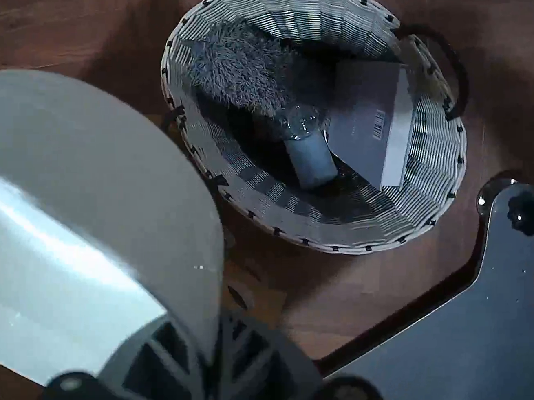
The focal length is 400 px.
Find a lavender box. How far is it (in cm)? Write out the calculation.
Pixel: (367, 117)
Edges: (363, 178), (375, 60)
Span in the image = sqrt((375 - 363)**2 + (178 - 60)**2) = 119 px
Real span ~ 16.3 cm
Distance from the camera = focal length * real span / span in the image = 400 * 16.3 / 119 = 54.8 cm
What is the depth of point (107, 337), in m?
0.167
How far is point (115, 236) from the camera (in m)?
0.080
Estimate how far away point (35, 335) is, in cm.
16.3
